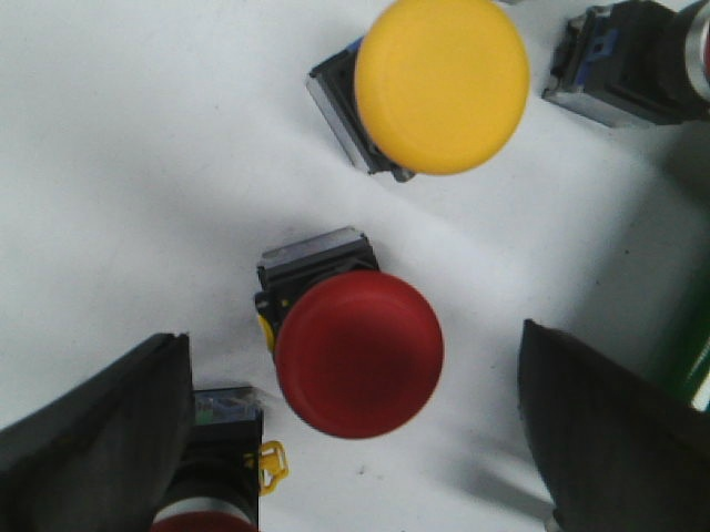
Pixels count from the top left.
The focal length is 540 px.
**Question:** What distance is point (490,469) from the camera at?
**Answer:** about 22.2 centimeters

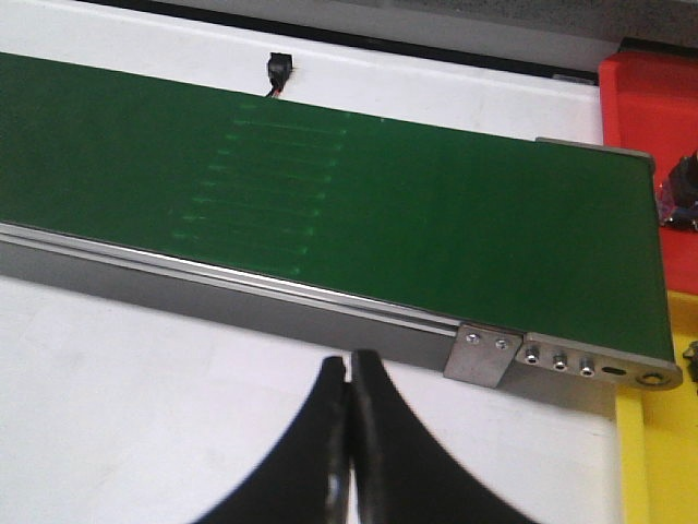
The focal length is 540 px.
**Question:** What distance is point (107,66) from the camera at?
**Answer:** about 52.7 centimeters

